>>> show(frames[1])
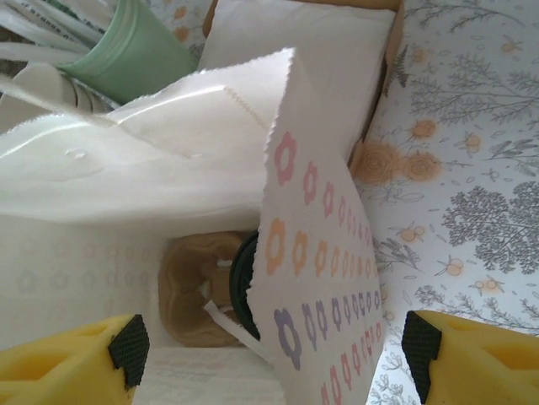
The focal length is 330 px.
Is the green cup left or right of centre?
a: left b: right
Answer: a: left
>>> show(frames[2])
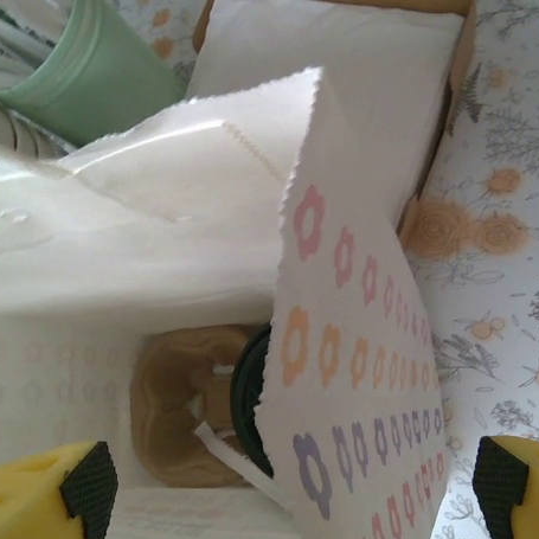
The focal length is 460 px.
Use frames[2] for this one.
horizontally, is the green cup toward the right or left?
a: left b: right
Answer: a: left
